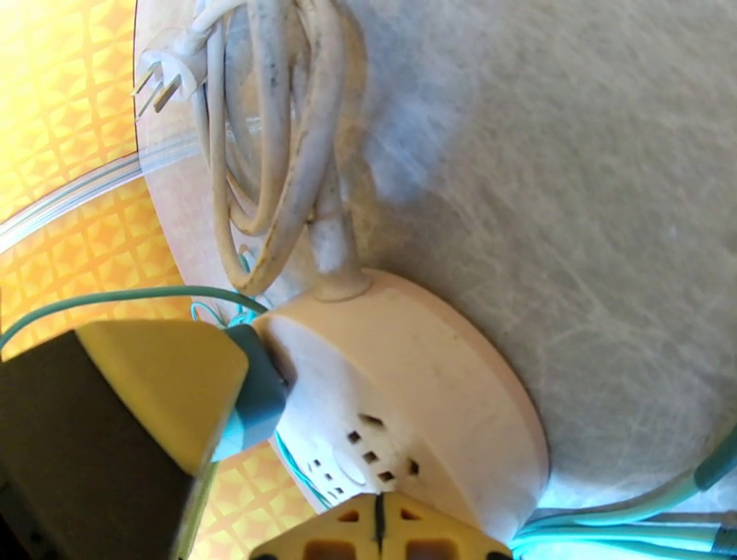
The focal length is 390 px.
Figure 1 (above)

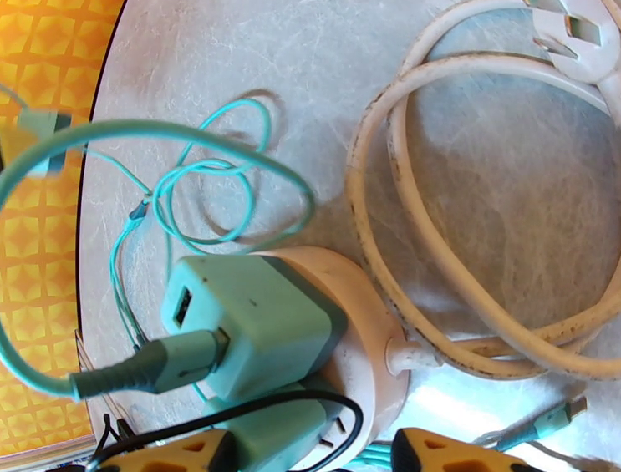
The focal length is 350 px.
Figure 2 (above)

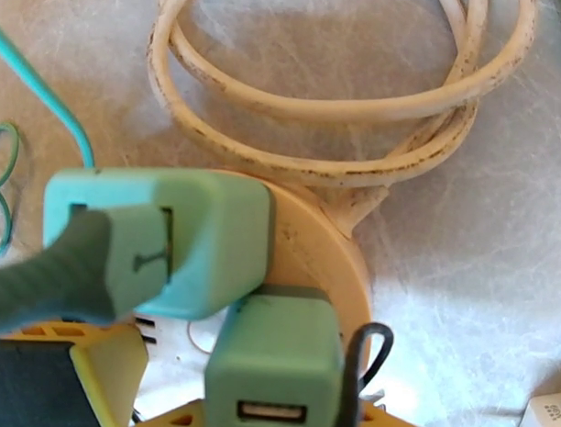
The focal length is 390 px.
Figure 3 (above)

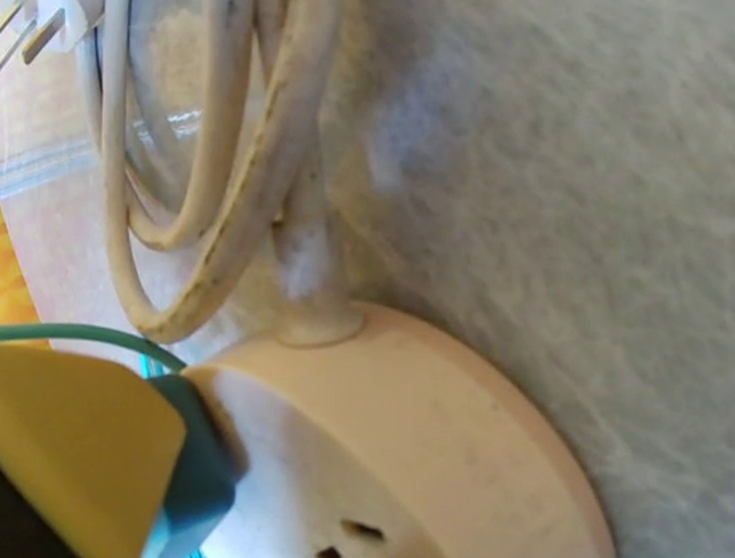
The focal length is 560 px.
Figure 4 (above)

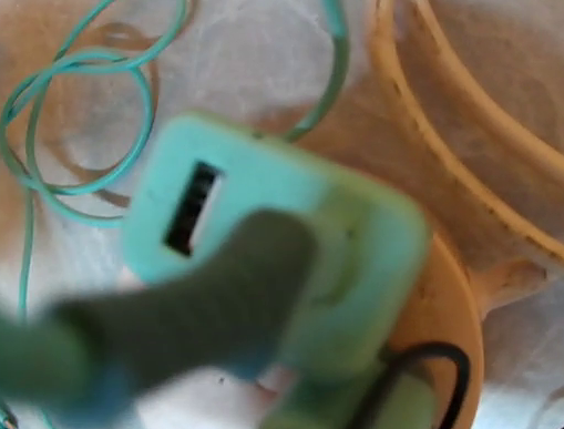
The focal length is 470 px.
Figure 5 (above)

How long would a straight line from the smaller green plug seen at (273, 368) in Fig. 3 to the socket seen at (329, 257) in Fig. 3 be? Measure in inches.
1.8
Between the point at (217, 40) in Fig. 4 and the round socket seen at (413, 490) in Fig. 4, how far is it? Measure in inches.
2.7
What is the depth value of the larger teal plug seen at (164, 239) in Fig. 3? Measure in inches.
2.6
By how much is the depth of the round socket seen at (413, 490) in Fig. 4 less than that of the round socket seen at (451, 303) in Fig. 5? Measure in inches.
1.1
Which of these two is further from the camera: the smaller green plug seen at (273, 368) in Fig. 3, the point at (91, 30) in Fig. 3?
point at (91, 30) in Fig. 3
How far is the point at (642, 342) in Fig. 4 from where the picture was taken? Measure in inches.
2.5
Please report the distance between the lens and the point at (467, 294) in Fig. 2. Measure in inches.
4.1
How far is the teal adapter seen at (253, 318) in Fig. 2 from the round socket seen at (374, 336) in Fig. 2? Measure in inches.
1.9
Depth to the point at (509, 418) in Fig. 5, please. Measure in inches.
4.5
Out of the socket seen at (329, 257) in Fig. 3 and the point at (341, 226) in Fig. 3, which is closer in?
socket seen at (329, 257) in Fig. 3
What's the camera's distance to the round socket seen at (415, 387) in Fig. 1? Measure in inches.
2.9
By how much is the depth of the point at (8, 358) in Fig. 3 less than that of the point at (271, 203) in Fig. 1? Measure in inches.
1.3
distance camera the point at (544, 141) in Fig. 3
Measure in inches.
4.4
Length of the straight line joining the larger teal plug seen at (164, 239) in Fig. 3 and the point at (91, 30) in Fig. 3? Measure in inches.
5.0
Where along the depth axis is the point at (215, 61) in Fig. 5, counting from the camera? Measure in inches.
5.7
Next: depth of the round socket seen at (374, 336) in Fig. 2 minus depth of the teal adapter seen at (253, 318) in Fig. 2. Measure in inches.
1.0
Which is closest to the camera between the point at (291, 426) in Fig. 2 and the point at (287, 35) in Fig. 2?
point at (291, 426) in Fig. 2
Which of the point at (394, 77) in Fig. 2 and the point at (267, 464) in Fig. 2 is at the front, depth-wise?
point at (267, 464) in Fig. 2
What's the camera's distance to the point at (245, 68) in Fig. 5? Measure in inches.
5.5
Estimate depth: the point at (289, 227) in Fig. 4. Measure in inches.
3.2
